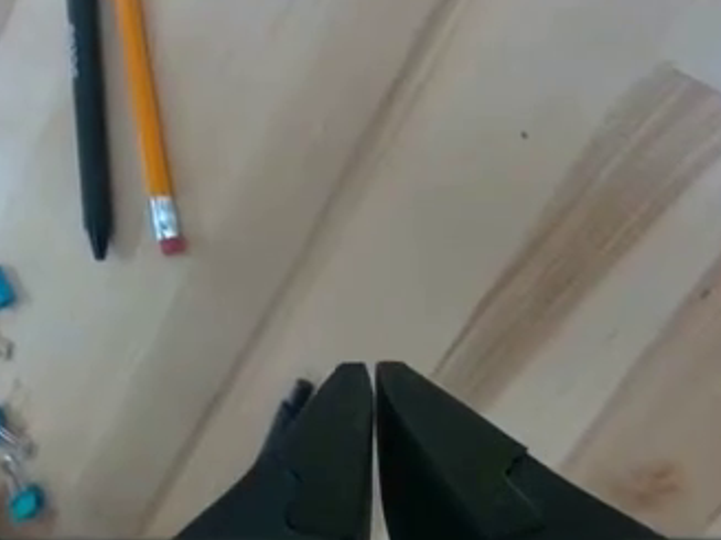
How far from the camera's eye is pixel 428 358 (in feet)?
0.679

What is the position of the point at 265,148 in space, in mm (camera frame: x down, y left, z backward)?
(-37, 29, -217)

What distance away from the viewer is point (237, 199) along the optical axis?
0.724 feet

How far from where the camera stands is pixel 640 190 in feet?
0.621

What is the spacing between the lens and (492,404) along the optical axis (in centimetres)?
20.3

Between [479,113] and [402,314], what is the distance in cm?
6.0

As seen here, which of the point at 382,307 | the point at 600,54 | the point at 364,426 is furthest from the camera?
the point at 382,307

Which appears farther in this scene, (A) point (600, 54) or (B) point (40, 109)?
(B) point (40, 109)

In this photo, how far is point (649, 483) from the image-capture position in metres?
0.196

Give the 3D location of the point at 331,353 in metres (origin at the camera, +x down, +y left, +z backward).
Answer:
(0.025, 0.009, -0.216)

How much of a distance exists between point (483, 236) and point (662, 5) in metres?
0.073

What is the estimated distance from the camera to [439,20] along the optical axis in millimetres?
199

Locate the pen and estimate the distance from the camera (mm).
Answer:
[82, 54], 228 mm

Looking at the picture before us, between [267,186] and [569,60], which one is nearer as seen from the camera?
[569,60]

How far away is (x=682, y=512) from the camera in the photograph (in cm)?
19.4

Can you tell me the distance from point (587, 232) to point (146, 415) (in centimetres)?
15.2

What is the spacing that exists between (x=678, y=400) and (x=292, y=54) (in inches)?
5.66

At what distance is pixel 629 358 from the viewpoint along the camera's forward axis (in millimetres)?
194
